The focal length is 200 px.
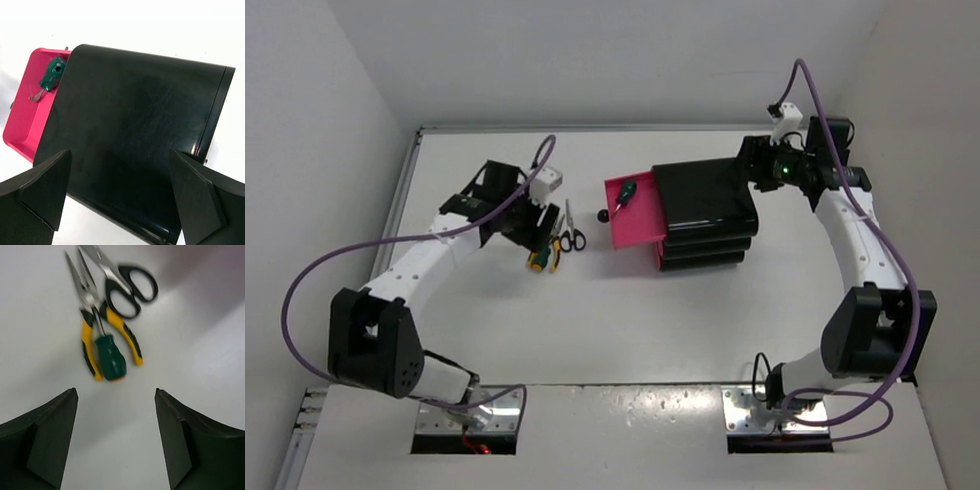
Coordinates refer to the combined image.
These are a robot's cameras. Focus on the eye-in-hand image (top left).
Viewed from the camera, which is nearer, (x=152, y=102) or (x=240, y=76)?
(x=152, y=102)

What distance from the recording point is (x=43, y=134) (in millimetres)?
256

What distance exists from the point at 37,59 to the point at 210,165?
1.136 feet

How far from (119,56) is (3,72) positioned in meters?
0.516

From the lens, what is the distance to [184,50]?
38.5 cm

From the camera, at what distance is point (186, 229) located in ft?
0.358

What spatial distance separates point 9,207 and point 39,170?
1.37 inches

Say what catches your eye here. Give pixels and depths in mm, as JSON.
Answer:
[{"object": "dark green screwdriver", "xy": [51, 74], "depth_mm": 316}]

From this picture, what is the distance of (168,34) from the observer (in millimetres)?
404

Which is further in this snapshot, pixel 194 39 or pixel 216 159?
pixel 194 39

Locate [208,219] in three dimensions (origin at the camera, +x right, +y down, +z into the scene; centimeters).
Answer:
(3.6, 4.1, 8.3)

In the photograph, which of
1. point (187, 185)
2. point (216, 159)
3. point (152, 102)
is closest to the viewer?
point (187, 185)

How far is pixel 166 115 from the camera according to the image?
19.5 centimetres

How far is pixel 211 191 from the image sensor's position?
8.0cm

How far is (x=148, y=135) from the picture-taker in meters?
0.199

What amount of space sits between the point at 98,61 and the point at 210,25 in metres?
0.258

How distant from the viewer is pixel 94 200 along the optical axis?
0.214 metres

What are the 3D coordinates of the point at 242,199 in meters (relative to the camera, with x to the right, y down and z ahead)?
(0.037, 0.023, 0.060)
